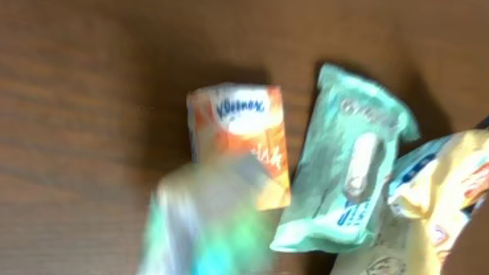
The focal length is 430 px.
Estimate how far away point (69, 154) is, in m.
0.228
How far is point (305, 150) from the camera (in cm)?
28.4
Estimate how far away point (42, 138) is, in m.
0.221
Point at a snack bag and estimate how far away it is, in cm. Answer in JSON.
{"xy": [234, 110], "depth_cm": 24.1}
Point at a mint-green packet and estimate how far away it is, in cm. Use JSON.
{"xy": [364, 122], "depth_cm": 27.4}
